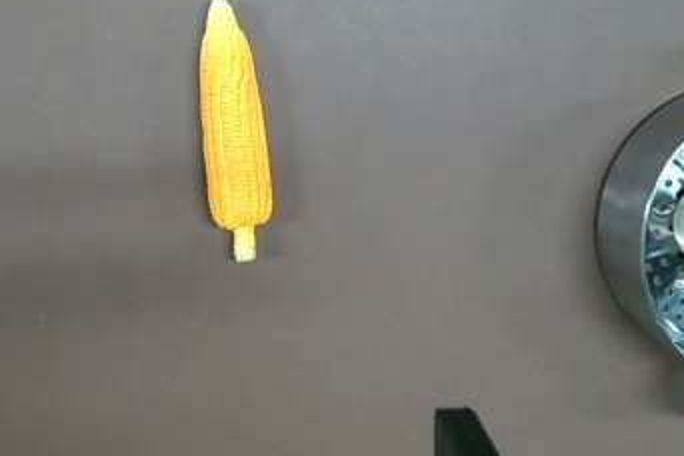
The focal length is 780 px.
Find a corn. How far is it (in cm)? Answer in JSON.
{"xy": [237, 151], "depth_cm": 59.2}
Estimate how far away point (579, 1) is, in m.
0.618
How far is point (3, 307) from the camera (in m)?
0.649
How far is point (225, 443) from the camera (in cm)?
66.0
